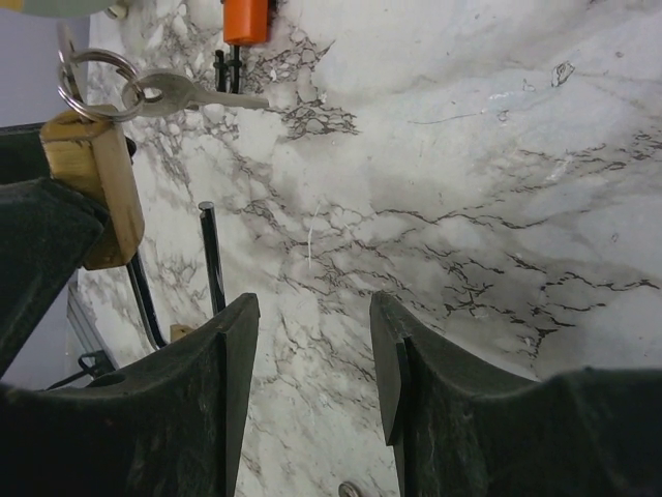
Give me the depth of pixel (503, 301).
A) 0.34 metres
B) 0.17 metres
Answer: B) 0.17 metres
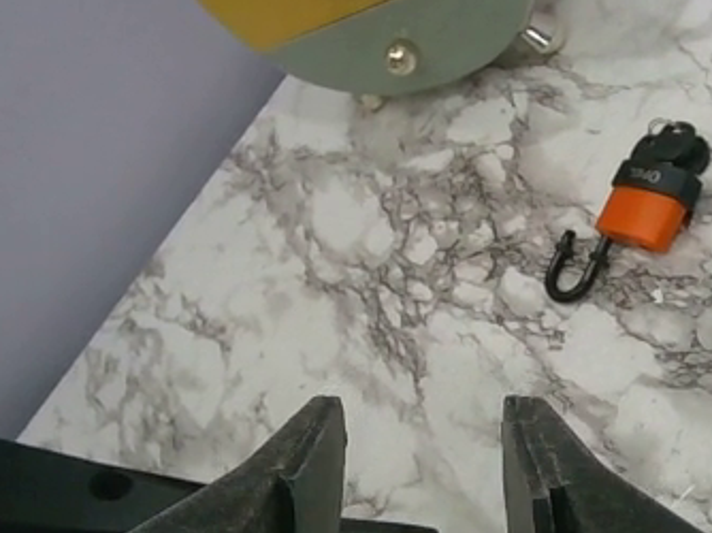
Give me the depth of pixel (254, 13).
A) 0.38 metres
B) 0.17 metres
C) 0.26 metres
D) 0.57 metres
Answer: D) 0.57 metres
